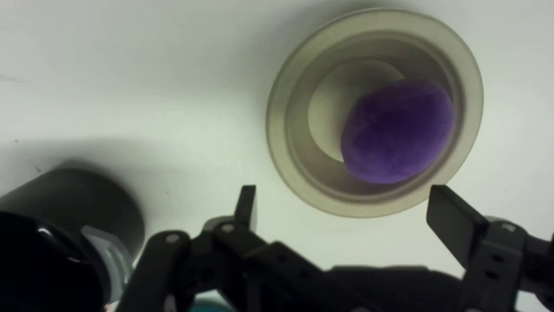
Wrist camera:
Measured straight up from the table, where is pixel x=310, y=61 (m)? 0.04
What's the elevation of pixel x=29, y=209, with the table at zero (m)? 0.08
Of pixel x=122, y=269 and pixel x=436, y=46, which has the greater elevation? pixel x=122, y=269
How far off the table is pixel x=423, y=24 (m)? 0.04
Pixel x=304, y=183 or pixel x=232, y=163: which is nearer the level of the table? pixel x=232, y=163
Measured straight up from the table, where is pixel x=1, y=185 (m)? 0.00
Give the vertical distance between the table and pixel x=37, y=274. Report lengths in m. 0.03
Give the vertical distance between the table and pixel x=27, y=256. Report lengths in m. 0.03
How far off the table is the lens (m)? 0.26
